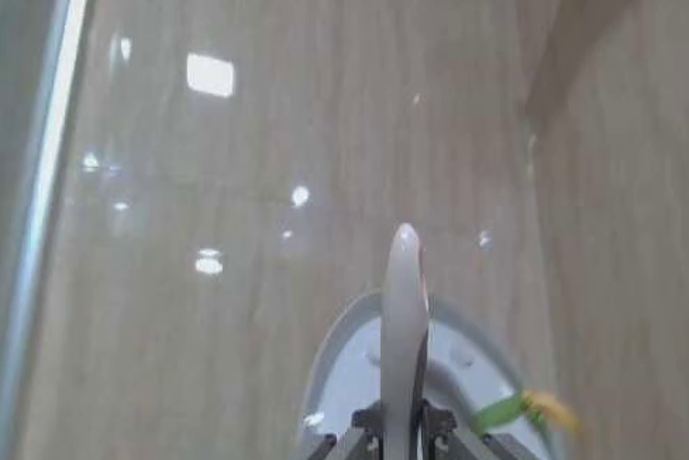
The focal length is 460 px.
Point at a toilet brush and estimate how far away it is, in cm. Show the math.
Location: (400, 345)
Edges: (381, 348), (428, 350)
Span in pixels = √((428 − 381)² + (350 − 348)²) = 47 px
Actual span ≈ 2.0 cm
Depth = focal length × actual span ÷ span in pixels = 460 × 2.0 ÷ 47 = 19.6 cm
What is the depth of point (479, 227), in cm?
115.1
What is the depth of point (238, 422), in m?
0.863
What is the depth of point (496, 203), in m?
1.188
